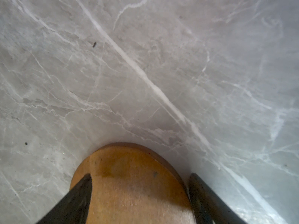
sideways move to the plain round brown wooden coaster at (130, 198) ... Left: 0.7 centimeters.
